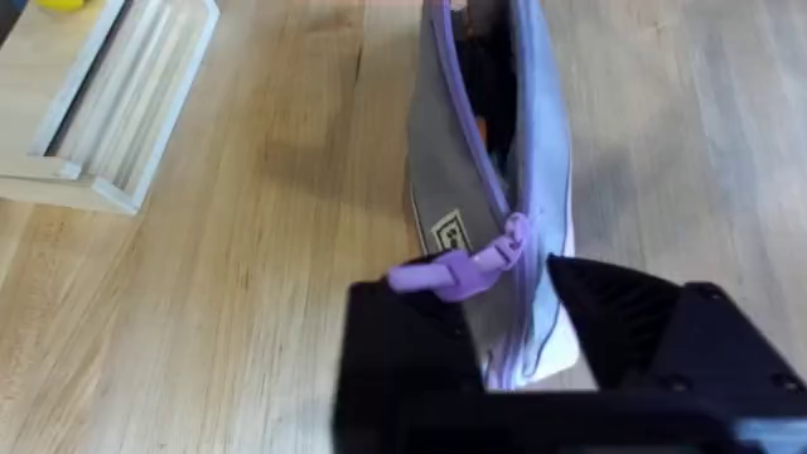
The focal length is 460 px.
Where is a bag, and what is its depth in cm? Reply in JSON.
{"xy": [492, 197], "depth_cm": 20.2}
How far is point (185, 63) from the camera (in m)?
0.353
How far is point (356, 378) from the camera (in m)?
0.112
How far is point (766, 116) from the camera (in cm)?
28.6
